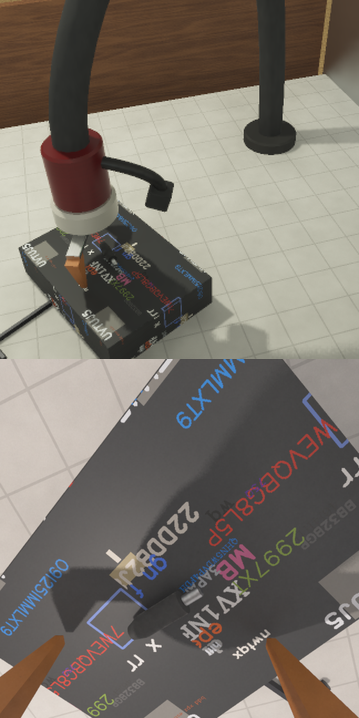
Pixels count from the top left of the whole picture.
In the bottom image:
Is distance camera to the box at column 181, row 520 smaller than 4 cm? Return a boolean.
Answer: False
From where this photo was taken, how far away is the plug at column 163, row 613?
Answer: 0.106 m, roughly.
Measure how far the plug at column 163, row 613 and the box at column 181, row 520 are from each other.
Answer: About 0.045 m.
